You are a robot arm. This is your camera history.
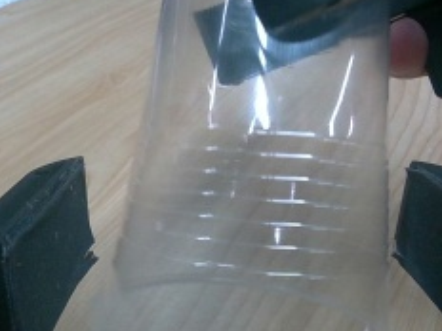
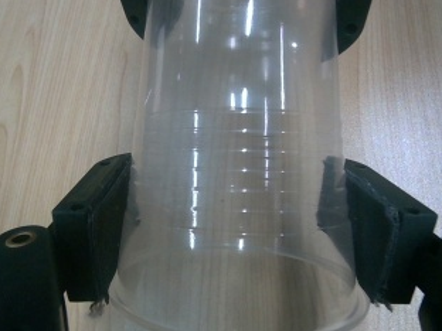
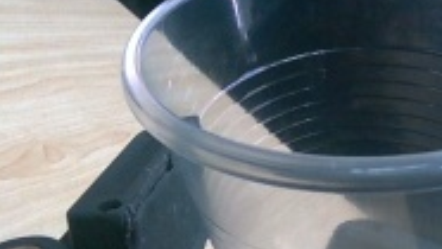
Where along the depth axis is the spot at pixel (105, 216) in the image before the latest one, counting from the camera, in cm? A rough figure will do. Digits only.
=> 8
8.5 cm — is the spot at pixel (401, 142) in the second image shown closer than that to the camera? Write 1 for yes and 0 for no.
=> 0
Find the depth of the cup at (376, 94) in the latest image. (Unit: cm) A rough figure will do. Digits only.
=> 12
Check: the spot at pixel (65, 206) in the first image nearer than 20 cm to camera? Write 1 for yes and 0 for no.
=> 1
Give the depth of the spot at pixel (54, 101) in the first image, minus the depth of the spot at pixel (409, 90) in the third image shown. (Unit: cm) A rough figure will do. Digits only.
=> 18
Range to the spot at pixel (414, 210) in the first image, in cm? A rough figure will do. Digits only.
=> 11
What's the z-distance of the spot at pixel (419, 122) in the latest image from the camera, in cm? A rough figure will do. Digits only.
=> 12
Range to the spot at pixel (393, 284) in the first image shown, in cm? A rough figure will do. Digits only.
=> 20
